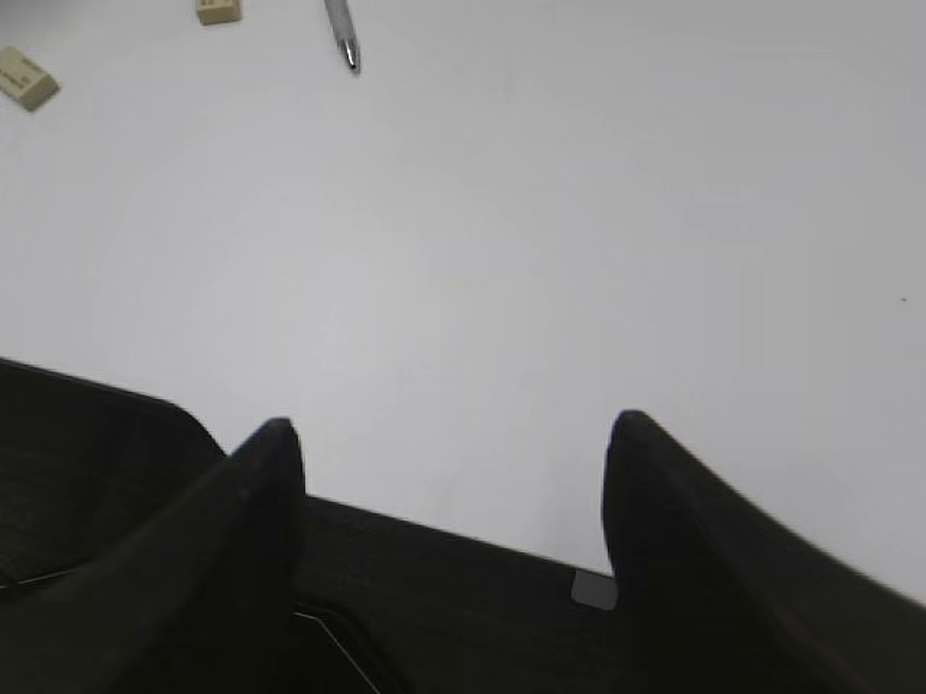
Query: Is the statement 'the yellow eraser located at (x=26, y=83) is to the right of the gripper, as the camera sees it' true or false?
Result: False.
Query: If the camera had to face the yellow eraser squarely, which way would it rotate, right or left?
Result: Left.
